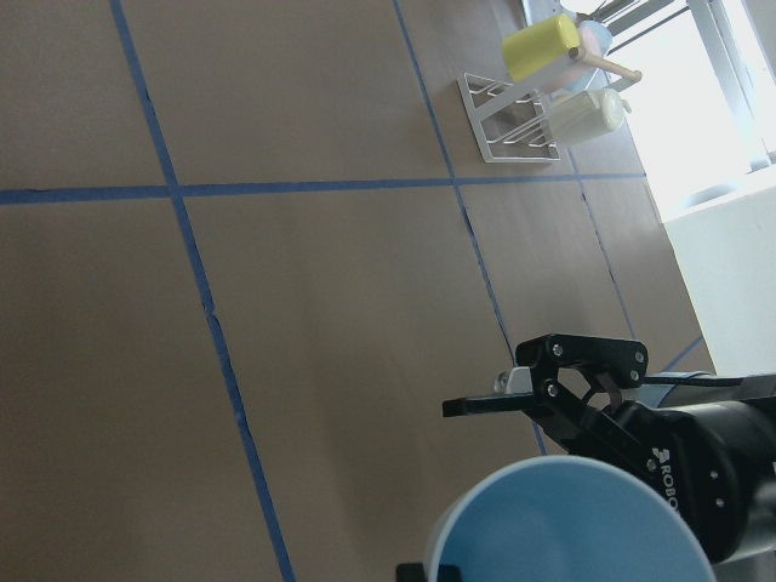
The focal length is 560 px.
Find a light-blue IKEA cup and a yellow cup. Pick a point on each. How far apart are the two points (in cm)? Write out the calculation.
Light-blue IKEA cup: at (548, 518), depth ≈ 22.7 cm
Yellow cup: at (529, 49), depth ≈ 74.6 cm
Difference in the image plane ≈ 43.2 cm
Depth difference = 74.6 - 22.7 = 51.9 cm
Straight-line distance = √(difference in the image plane² + depth difference²) = √(43.2² + 51.9²) = 67.5 cm
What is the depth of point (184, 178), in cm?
46.1
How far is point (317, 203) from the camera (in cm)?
55.7
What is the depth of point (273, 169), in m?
0.530
